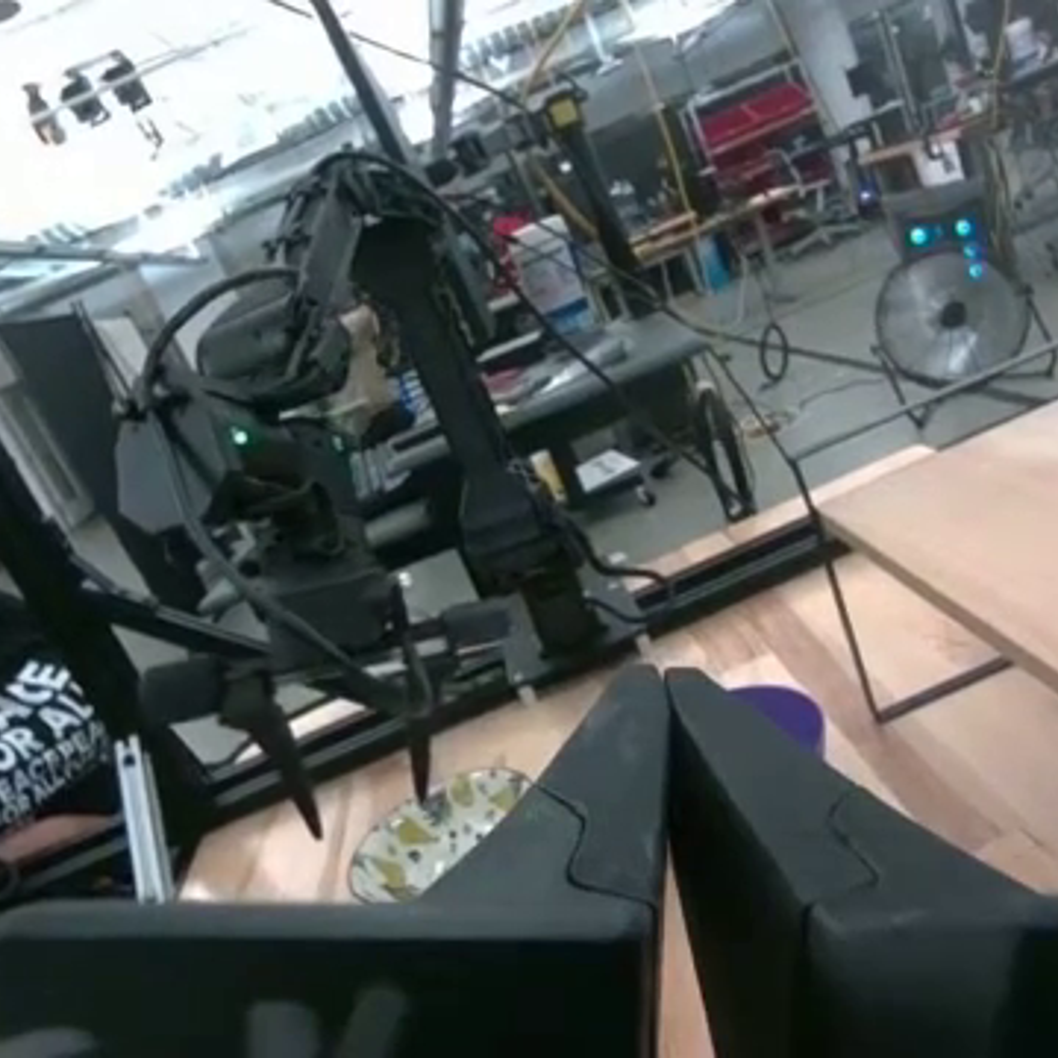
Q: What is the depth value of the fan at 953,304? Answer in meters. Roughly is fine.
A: 3.15m
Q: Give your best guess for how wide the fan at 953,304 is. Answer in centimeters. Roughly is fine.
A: 47cm
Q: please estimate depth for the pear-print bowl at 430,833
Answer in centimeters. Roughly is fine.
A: 61cm
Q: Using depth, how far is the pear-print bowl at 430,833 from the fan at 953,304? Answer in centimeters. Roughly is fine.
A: 304cm
